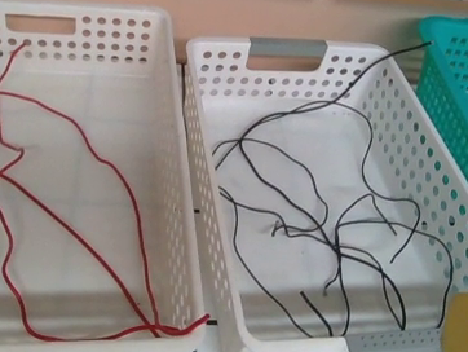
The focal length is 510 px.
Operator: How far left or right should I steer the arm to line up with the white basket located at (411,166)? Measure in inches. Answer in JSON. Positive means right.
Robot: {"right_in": 8.2}
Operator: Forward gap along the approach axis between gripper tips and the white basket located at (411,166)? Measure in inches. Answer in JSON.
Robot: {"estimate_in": 13.5}
